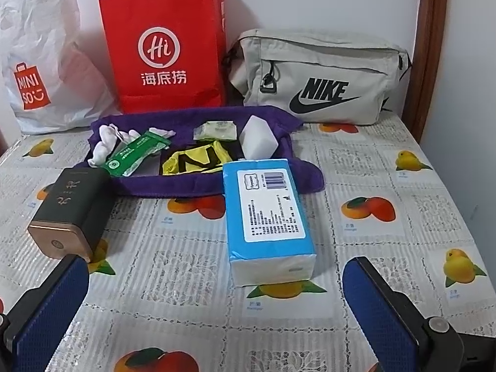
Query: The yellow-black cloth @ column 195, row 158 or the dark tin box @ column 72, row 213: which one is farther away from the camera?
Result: the yellow-black cloth
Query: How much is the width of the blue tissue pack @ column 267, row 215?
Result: approximately 3.4 inches
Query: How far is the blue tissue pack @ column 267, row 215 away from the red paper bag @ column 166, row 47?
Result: approximately 15.4 inches
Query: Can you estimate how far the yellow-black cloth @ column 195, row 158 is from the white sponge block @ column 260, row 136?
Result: approximately 4.2 inches
